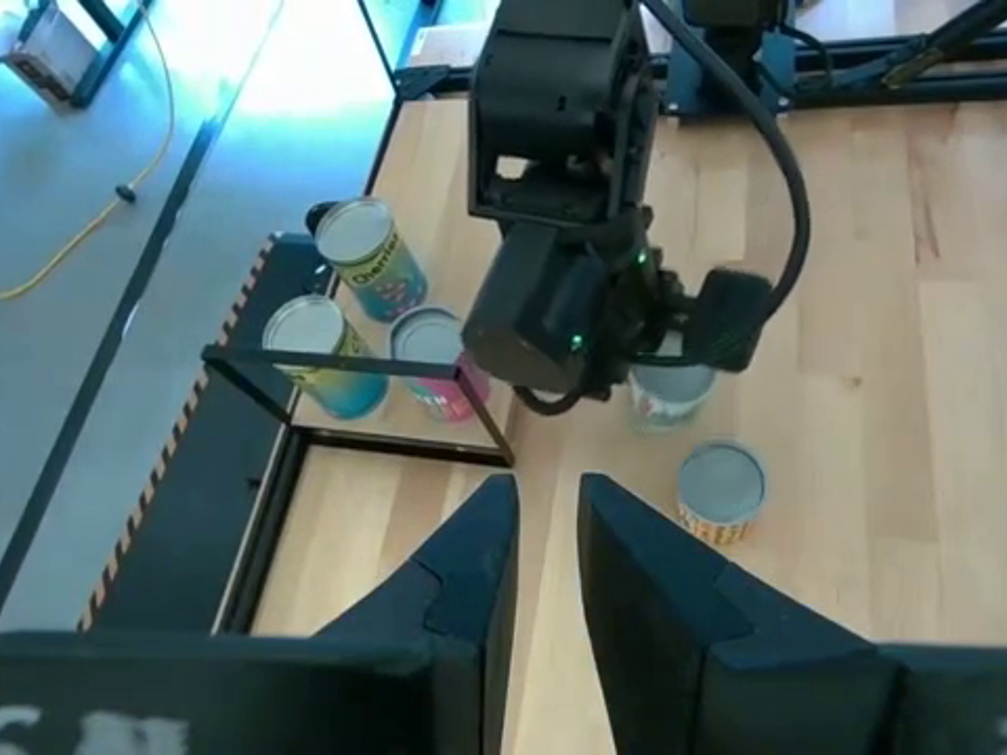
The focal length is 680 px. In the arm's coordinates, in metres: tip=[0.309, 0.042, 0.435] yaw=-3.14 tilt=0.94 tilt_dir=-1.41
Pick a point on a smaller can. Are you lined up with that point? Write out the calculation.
Smaller can: at (722, 481)
Spot straight below the gripper: (628, 745)
Offset right in the picture ≈ 0.088 m
Offset up in the picture ≈ 0.165 m
Picture right, in the arm's axes = (cos(yaw), sin(yaw)) = (cos(-3.14), sin(-3.14)) = (-1.000, -0.002)
Picture up, in the arm's axes = (-sin(yaw), cos(yaw)) = (0.002, -1.000)
Move = offset right · picture right + offset up · picture up = 0.088 · (-1.000, -0.002) + 0.165 · (0.002, -1.000) = (-0.088, -0.165) m
Goal = tip + move = (0.309, 0.042) + (-0.088, -0.165) = (0.221, -0.123) m
Length of the move = √((-0.088)² + (-0.165)²) = 0.187 m
Lined up (within 0.02 m)? 0.187 ≥ 0.02, so no
